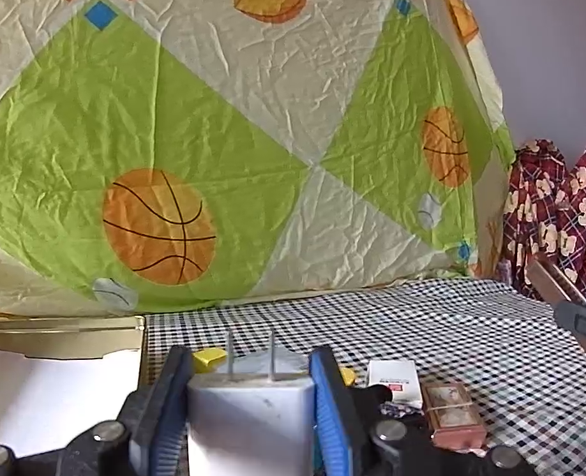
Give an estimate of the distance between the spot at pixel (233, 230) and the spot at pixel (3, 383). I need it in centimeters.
About 36cm apart.
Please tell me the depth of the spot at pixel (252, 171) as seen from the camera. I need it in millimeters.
That's 553mm.
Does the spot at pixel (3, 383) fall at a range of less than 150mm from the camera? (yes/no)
no
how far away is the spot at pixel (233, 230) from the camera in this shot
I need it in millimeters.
Its depth is about 548mm.
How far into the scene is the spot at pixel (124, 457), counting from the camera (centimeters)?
Maybe 6cm.
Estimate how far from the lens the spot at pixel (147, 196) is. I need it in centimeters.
Its depth is about 49cm.
